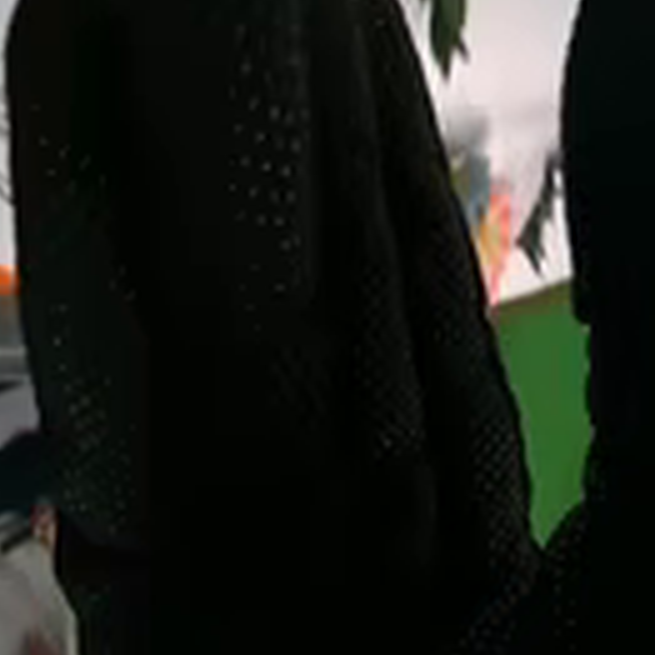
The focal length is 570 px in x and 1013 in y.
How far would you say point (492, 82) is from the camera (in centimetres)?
22.4

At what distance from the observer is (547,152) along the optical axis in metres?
0.278

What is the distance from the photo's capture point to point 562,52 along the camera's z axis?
0.217 metres

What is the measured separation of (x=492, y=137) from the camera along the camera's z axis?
257 millimetres

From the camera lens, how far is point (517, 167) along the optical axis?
0.931ft

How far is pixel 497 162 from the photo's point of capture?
277mm

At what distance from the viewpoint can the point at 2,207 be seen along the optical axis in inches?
9.04
